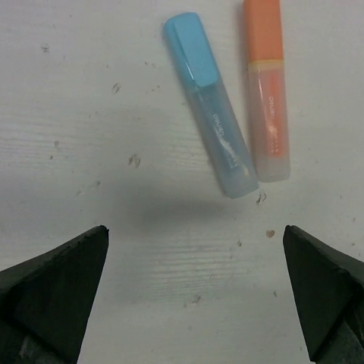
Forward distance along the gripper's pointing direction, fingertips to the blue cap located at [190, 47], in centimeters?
9.5 cm
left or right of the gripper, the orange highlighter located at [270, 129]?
Right
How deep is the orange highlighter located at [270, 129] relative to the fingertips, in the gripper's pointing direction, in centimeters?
7.3 cm
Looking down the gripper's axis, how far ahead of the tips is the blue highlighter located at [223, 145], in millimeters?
65 mm
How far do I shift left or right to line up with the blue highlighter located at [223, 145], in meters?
Right: 0.013 m
